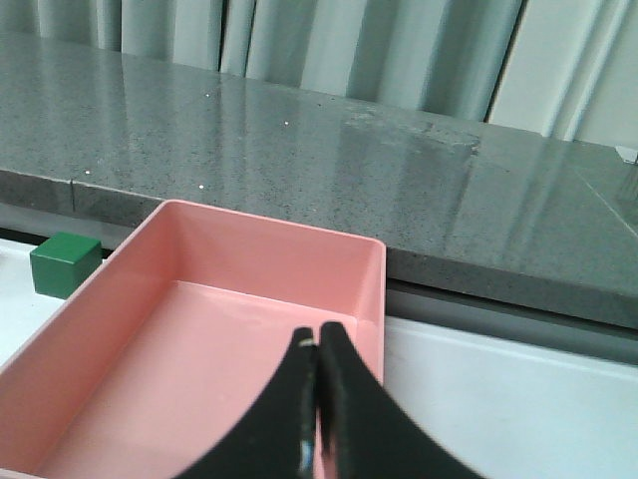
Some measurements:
**Question:** Distance of point (152, 340) from the lens in meters? Round it. Answer in a sentence.
**Answer:** The image puts point (152, 340) at a depth of 0.47m.

**Question:** Point (26, 136) or point (65, 292), which one's closer? Answer in a sentence.
**Answer:** Of point (65, 292) and point (26, 136), nearest the camera position is point (65, 292).

**Question:** Can you see whether point (365, 246) or point (326, 73) is farther from the camera? Answer in a sentence.
**Answer:** Between point (365, 246) and point (326, 73), the more distant from the lens is point (326, 73).

**Question:** Report the depth value at point (170, 330). (Unit: meters) Round it. Answer in a sentence.
**Answer:** The depth of point (170, 330) is 0.49m.

**Question:** What distance separates point (568, 294) from the camera in meters? Round it. Answer in a sentence.
**Answer:** The image puts point (568, 294) at a depth of 0.54m.

**Question:** How far apart, point to point, are point (152, 340) and point (26, 136) in meters? Round it. Answer in a sentence.
**Answer:** The 3D distance between point (152, 340) and point (26, 136) comes to 0.33m.

